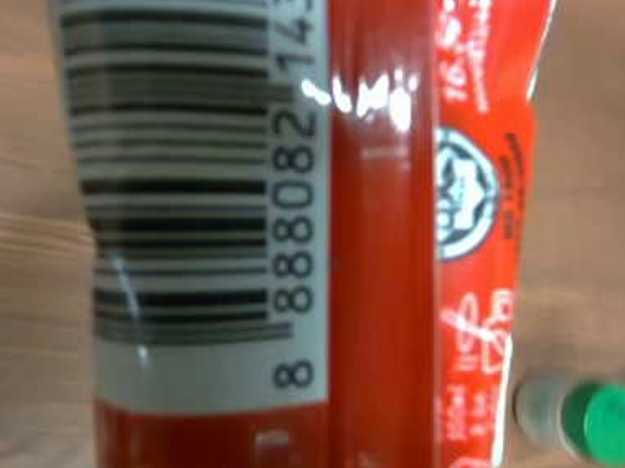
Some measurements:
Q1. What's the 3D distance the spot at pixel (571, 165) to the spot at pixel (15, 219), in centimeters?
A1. 53.3 cm

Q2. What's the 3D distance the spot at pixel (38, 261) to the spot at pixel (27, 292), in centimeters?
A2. 2.5 cm

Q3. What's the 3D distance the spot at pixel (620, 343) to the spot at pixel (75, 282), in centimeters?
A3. 54.2 cm

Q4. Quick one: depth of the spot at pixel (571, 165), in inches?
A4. 22.7 in

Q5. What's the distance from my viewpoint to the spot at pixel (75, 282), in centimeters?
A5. 40.1 cm

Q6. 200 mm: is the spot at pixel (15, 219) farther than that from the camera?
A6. yes

